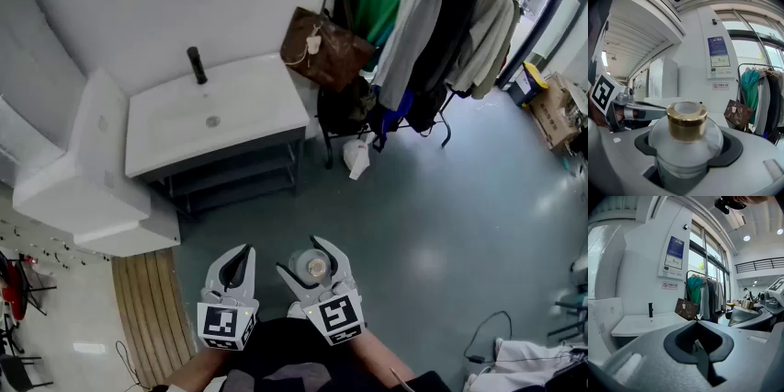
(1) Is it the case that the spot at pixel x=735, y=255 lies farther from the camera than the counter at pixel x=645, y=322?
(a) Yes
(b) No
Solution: a
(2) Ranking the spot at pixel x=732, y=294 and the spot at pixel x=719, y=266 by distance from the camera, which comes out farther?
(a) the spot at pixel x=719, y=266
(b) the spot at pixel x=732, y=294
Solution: b
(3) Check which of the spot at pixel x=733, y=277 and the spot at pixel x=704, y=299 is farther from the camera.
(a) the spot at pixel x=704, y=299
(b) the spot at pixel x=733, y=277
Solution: b
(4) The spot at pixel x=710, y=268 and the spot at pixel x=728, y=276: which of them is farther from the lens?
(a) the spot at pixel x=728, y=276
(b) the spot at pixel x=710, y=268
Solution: a
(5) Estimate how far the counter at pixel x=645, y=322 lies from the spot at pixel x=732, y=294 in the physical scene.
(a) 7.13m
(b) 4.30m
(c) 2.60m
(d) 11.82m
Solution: b
